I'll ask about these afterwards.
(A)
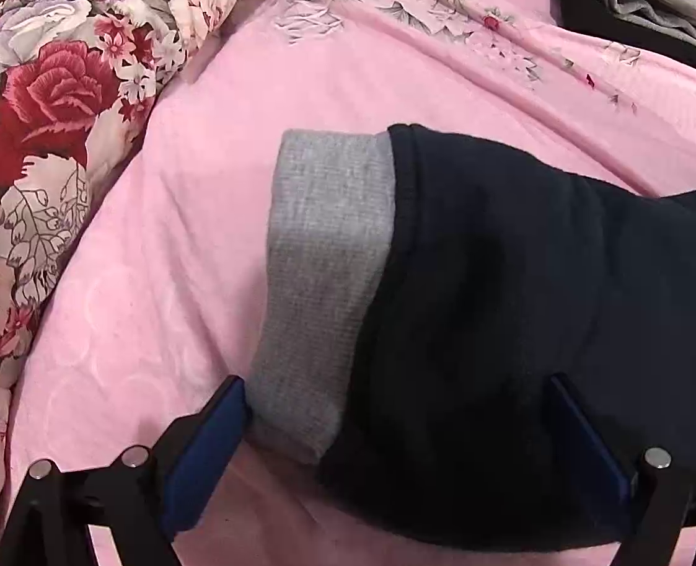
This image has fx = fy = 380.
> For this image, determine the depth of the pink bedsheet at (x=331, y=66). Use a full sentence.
In camera coordinates, the pink bedsheet at (x=331, y=66) has a depth of 0.213 m.
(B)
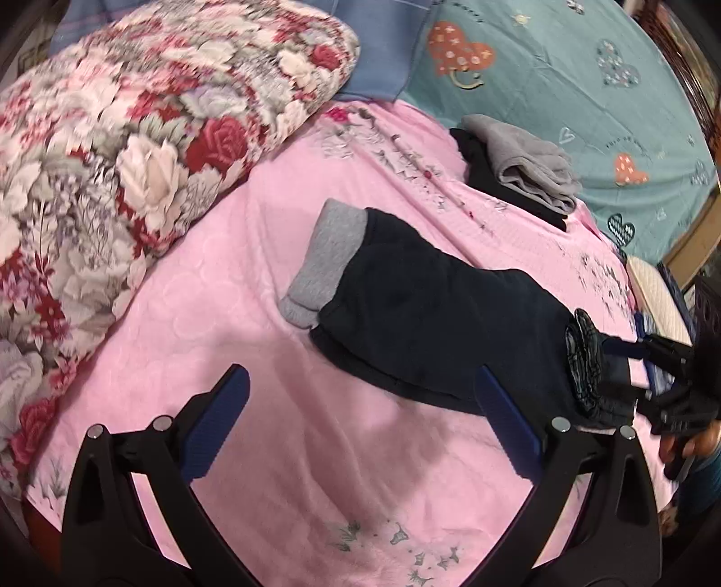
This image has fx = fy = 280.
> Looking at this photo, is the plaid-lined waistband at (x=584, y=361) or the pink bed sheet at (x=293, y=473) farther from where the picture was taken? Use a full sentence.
Of the two, the plaid-lined waistband at (x=584, y=361) and the pink bed sheet at (x=293, y=473), the farther is the plaid-lined waistband.
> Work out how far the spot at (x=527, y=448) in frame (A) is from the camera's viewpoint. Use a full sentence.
The spot at (x=527, y=448) in frame (A) sits 0.089 m from the camera.
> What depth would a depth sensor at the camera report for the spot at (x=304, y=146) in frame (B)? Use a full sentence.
The scene depth at the spot at (x=304, y=146) in frame (B) is 0.349 m.
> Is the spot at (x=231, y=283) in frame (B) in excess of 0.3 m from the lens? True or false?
False
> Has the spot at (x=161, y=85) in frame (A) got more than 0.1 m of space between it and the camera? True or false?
True
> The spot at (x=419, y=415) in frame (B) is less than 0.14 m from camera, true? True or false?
False
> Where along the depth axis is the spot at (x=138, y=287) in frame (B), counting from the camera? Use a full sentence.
The spot at (x=138, y=287) in frame (B) is at a depth of 0.164 m.
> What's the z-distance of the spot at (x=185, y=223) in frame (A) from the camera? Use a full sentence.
The spot at (x=185, y=223) in frame (A) has a depth from the camera of 0.157 m.
